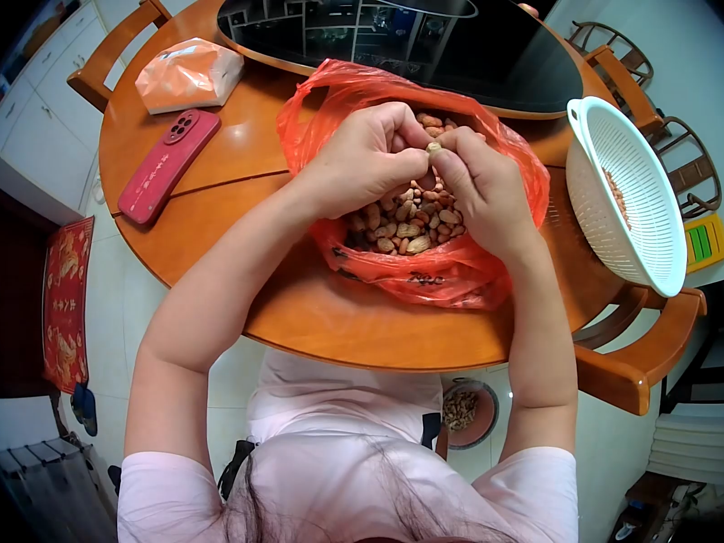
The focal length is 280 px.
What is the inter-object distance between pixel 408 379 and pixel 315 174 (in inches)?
17.48

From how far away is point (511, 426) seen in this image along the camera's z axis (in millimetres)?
256

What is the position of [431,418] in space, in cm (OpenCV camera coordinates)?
(12.3, 26.7, 44.2)

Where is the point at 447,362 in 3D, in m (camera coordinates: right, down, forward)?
(0.086, 0.093, 0.262)

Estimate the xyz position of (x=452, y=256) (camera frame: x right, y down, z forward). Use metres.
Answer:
(0.075, -0.013, 0.223)

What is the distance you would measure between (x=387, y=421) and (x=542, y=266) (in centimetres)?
38.2

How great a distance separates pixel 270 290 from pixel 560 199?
16.07 inches

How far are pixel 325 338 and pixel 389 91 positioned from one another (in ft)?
0.85

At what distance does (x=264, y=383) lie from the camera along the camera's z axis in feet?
1.48

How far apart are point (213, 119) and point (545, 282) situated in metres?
0.41

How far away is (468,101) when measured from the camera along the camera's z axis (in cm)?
22.2

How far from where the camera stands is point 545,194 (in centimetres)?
22.8

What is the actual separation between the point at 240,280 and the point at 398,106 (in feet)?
0.58

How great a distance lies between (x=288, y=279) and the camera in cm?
26.1

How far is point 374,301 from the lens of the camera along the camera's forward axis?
267mm

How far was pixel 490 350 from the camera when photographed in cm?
26.5

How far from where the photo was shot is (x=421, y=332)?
0.868ft

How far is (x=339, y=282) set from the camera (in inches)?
10.47
